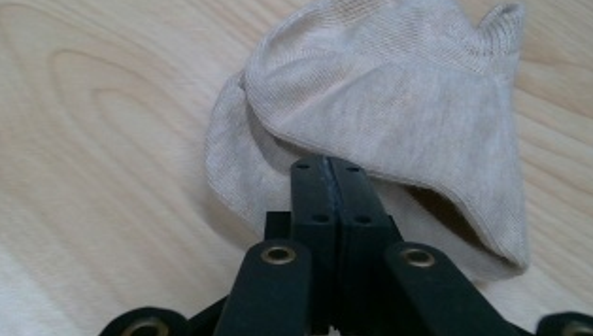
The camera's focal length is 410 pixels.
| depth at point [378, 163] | 96 mm |
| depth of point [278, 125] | 102 mm |
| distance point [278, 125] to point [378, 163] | 26 mm |
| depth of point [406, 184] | 92 mm |
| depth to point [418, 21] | 120 mm |
